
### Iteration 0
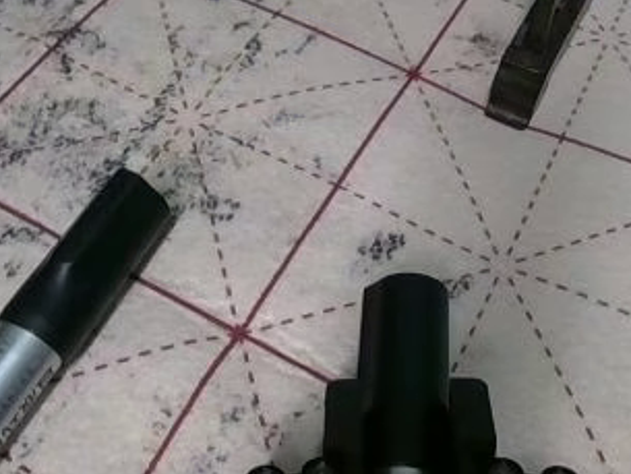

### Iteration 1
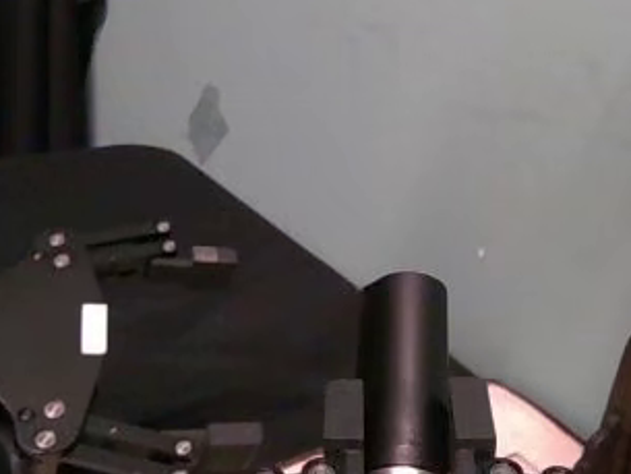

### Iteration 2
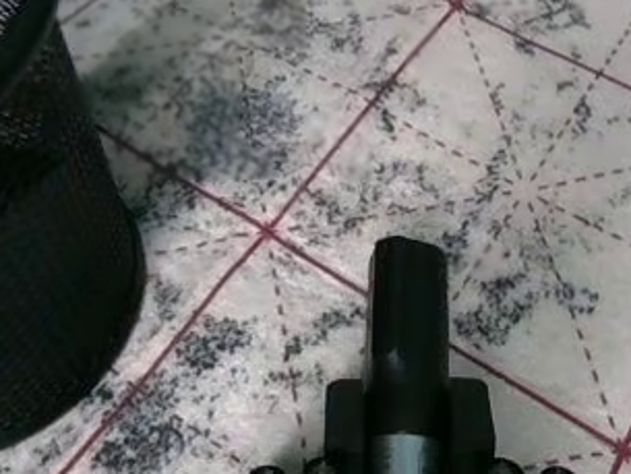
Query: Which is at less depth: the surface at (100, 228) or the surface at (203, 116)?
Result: surface at (100, 228)
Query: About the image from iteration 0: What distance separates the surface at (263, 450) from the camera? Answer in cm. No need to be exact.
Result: 19
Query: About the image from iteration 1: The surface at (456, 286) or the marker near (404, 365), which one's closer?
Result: marker near (404, 365)
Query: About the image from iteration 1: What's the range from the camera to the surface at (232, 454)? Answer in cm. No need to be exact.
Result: 27
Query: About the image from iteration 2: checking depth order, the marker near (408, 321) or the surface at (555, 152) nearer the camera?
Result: marker near (408, 321)
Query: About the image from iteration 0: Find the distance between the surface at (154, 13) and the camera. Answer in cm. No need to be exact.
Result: 26
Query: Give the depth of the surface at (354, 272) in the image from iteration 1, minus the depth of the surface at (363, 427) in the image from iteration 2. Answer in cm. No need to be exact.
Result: 45
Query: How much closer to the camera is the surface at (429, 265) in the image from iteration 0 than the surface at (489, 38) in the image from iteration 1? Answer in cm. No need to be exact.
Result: 26
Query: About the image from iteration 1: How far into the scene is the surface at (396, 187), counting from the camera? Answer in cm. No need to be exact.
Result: 56
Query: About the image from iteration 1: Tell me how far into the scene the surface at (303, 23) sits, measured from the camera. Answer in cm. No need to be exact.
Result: 61
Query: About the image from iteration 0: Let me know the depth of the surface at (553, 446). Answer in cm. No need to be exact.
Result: 19
